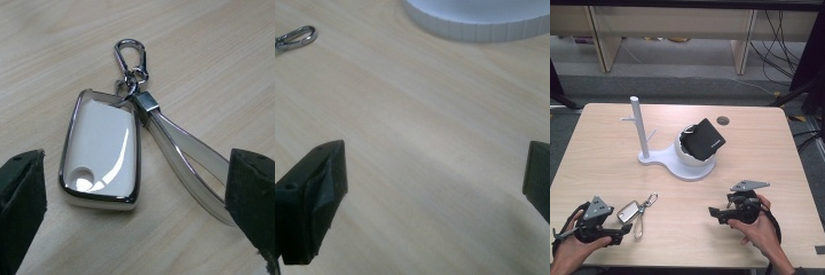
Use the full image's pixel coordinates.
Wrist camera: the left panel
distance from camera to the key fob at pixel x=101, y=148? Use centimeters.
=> Roughly 14.0 cm
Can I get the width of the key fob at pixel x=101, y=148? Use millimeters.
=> Roughly 40 mm
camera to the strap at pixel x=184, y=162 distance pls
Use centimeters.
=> Roughly 13.7 cm
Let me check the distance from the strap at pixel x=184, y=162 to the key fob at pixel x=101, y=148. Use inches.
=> Roughly 1.7 in
